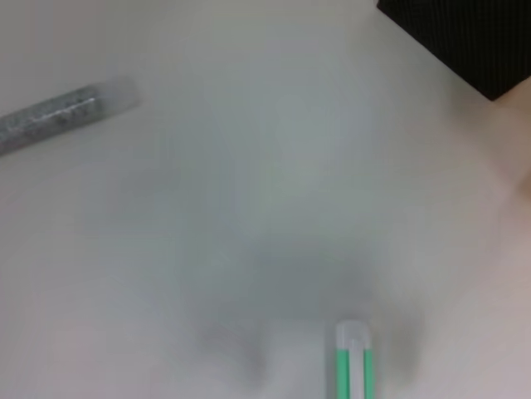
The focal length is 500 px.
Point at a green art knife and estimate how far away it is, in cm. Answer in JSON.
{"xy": [352, 365], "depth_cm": 21.4}
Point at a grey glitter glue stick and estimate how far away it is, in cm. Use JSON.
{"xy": [62, 116], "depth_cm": 22.7}
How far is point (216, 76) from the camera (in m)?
0.234
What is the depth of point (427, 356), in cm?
21.9
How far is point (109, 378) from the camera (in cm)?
21.8
